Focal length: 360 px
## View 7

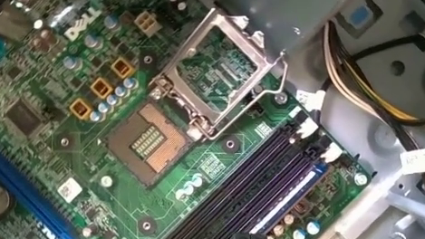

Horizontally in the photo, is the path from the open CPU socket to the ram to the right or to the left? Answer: Right
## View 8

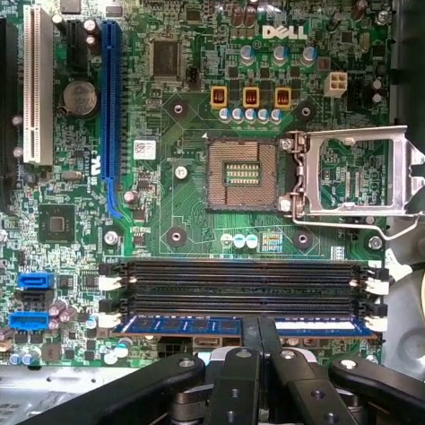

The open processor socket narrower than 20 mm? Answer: No
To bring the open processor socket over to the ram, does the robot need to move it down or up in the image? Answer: Down
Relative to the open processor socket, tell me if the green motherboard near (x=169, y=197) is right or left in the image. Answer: Left
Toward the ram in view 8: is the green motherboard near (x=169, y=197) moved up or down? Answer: Down
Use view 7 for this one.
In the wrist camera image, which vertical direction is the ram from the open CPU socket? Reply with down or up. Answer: Down
